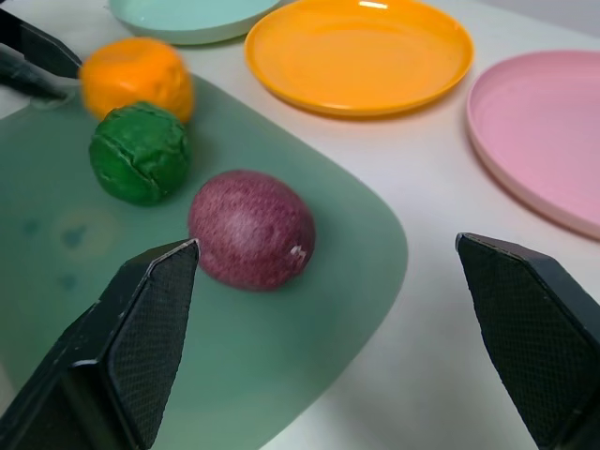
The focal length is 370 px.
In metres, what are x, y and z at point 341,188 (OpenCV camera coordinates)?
(0.030, -0.023, 0.242)

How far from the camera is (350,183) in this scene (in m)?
0.246

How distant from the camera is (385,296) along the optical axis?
195 mm

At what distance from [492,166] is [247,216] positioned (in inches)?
6.62

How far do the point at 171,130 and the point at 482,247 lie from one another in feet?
0.622

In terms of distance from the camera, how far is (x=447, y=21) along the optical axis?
13.26 inches

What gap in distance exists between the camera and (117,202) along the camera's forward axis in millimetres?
240

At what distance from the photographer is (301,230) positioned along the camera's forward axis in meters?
0.173

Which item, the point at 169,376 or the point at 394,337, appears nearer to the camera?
the point at 169,376

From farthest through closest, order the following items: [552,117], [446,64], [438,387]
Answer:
[446,64] > [552,117] > [438,387]

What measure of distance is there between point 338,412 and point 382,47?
0.317 m

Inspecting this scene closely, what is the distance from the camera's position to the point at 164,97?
0.245 meters

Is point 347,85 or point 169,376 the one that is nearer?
point 169,376

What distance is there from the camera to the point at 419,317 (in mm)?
188

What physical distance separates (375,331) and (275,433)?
0.218ft

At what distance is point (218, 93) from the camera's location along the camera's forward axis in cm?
31.5

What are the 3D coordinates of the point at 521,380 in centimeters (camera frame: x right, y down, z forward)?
(4.6, 3.1, 7.4)

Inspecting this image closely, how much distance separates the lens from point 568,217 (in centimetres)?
21.1

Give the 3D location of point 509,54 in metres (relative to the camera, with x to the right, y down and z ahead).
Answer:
(0.200, -0.158, 0.341)

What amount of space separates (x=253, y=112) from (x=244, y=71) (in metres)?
0.067

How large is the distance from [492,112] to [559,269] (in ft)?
0.806

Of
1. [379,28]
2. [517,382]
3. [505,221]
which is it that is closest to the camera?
[517,382]
